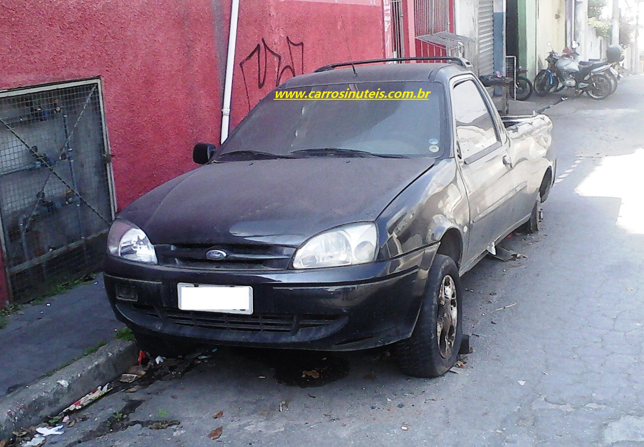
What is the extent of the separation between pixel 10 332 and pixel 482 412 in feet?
9.82

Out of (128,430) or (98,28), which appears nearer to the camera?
(128,430)

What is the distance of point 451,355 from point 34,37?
140 inches

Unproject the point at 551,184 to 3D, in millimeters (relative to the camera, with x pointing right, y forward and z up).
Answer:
(2221, 7492, 379)

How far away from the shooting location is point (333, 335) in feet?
12.0

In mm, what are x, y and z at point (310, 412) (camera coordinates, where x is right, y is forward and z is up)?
(-59, 3820, -932)

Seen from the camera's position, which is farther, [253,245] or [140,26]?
[140,26]

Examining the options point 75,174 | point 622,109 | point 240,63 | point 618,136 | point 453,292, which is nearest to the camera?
point 453,292

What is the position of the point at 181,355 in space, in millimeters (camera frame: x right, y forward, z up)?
(-835, 4609, -788)

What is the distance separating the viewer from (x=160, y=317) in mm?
3918

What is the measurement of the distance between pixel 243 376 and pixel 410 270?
3.93 ft

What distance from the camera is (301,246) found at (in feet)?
11.8

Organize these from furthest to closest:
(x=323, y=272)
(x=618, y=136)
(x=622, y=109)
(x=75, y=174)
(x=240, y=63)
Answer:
(x=622, y=109) > (x=618, y=136) > (x=240, y=63) > (x=75, y=174) > (x=323, y=272)

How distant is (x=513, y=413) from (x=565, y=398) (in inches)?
13.0

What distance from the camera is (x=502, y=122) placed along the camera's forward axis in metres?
6.47

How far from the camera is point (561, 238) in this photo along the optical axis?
22.9 feet

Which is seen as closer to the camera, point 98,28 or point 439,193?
point 439,193

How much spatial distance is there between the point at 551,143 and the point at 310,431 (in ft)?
15.3

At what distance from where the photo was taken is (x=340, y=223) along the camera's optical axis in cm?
365

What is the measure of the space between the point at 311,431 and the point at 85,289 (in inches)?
110

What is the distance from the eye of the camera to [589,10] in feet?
113

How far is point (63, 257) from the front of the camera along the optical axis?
5801 mm

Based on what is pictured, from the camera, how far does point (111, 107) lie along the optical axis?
20.5 ft
